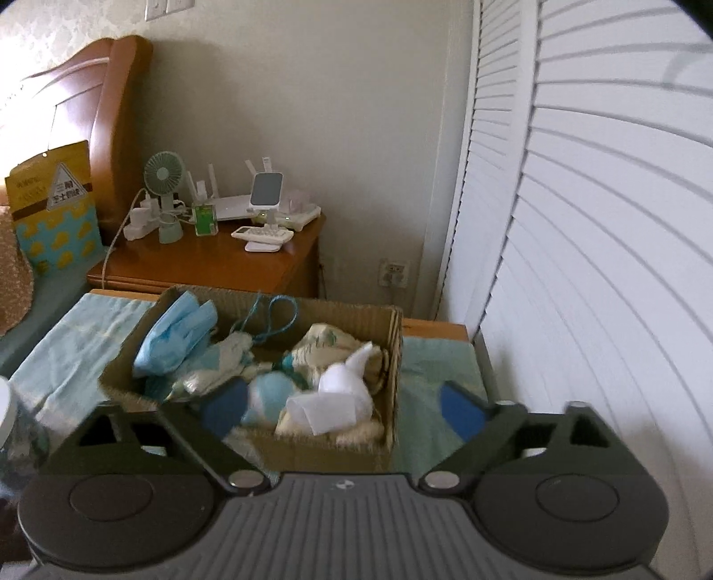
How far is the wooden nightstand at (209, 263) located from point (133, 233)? 12 inches
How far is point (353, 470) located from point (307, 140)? 31 inches
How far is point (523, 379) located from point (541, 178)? 7 inches
